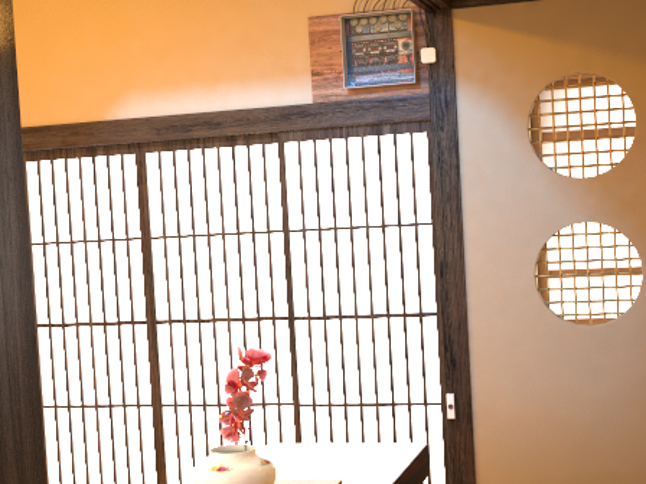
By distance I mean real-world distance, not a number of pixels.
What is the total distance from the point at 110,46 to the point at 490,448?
2.40 metres

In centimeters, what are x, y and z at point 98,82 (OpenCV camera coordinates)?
(-100, -71, 568)

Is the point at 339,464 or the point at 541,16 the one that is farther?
the point at 541,16

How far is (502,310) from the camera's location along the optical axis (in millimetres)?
5282

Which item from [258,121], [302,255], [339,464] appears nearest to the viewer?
[339,464]

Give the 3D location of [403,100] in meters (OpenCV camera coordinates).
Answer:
(0.33, -0.59, 5.33)

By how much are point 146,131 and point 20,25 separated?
2.56 feet

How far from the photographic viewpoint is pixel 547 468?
17.3 feet

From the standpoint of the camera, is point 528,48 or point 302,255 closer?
point 528,48

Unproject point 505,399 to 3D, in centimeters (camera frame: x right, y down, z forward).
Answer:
(75, 65, 529)

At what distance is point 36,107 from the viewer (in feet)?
18.9

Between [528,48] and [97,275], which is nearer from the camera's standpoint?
[528,48]

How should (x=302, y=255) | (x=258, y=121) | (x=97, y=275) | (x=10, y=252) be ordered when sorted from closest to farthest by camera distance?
(x=10, y=252), (x=258, y=121), (x=302, y=255), (x=97, y=275)

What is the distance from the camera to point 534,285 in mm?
5243

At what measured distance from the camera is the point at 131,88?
5.64 m

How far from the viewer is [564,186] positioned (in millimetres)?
5195

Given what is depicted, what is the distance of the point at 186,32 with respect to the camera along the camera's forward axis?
5563 mm

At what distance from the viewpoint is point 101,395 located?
8031 millimetres

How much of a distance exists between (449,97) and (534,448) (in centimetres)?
149

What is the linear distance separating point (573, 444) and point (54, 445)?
4059 millimetres

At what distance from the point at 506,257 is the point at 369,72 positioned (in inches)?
37.5

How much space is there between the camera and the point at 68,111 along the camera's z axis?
572 cm

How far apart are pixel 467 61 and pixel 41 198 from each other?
204 cm
